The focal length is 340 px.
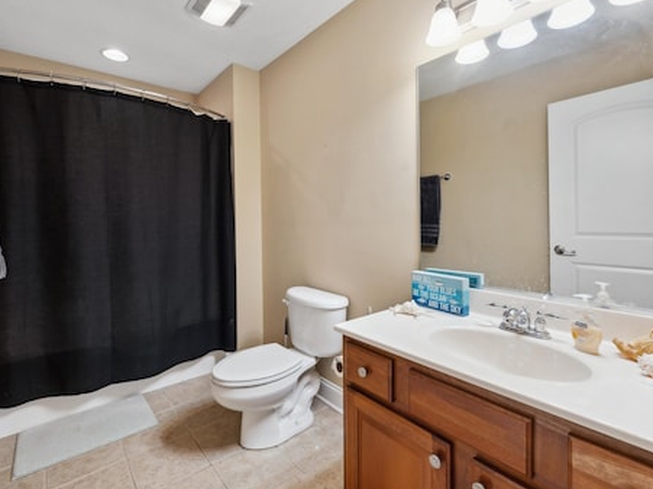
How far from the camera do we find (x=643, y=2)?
0.97 m

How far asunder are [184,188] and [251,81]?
929mm

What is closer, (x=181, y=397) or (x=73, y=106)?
(x=73, y=106)

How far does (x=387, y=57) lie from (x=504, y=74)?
0.57 metres

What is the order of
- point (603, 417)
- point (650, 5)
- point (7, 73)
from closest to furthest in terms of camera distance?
point (603, 417) < point (650, 5) < point (7, 73)

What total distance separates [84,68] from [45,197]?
1134 mm

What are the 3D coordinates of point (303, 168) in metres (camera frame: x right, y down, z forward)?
(-0.15, -0.49, 2.11)

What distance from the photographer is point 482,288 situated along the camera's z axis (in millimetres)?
1365

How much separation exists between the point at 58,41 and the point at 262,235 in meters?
1.74

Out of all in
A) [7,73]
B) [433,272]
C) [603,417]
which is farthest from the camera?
[7,73]

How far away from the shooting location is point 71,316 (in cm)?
189

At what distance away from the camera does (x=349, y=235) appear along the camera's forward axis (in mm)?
1866

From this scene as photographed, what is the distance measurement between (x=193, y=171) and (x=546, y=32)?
2.04 metres

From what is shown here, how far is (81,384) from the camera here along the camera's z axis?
1932 millimetres

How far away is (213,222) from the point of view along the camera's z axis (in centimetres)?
238

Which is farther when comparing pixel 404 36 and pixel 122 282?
pixel 122 282

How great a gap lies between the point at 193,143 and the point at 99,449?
181cm

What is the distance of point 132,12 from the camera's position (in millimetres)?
1686

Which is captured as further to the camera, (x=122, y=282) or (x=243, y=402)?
(x=122, y=282)

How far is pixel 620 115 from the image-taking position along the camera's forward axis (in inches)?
40.6

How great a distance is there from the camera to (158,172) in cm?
214

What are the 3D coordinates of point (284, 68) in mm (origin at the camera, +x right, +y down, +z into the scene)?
(-286, -1184, 2184)

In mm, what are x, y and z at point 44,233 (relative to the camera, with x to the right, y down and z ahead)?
(-1558, -66, 1808)
